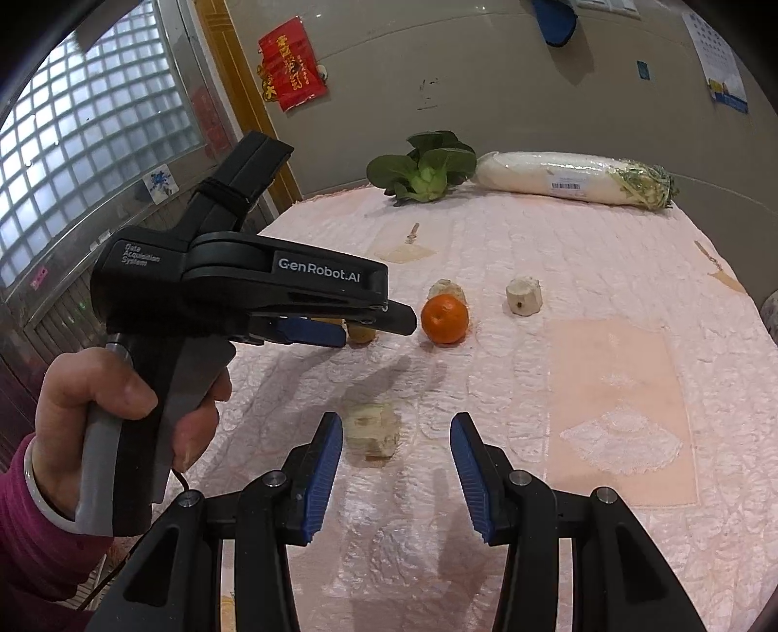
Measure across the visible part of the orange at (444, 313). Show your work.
Physical span ≈ 3.5 cm
Opposite edges: (444, 294), (444, 343)
Span in pixels = 343 − 294 = 49 px
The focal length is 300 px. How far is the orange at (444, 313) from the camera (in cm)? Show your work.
Depth = focal length × physical span ÷ span in pixels = 300 × 3.5 ÷ 49 = 21.4 cm
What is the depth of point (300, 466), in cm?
8.5
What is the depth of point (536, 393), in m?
0.165
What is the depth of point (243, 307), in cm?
11.1
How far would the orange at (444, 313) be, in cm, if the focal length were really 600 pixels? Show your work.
Depth = focal length × physical span ÷ span in pixels = 600 × 3.5 ÷ 49 = 42.9 cm
